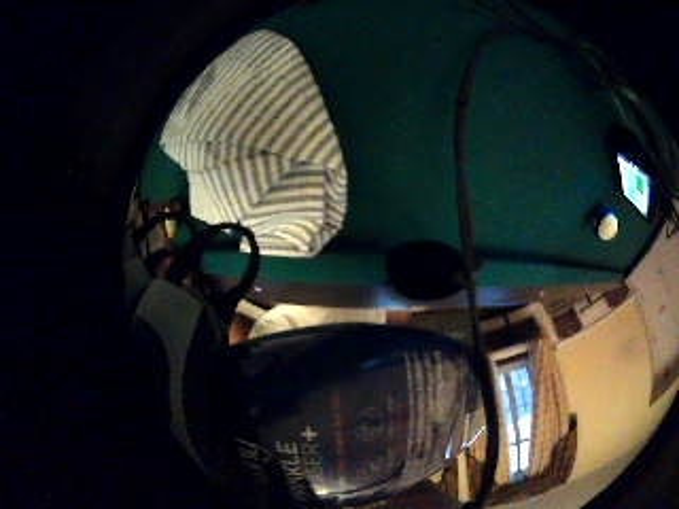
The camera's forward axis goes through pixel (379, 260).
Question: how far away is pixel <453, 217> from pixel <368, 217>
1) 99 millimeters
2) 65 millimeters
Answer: 1

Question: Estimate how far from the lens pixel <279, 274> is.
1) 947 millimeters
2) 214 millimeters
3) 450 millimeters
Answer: 2

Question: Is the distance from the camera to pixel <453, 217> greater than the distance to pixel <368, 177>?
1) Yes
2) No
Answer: 1

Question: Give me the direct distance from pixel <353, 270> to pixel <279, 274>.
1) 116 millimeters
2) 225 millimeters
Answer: 1

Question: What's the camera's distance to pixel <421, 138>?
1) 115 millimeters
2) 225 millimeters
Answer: 1

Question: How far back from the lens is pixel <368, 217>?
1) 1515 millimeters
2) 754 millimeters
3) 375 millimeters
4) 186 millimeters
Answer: 4

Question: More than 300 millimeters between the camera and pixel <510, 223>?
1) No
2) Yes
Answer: 1

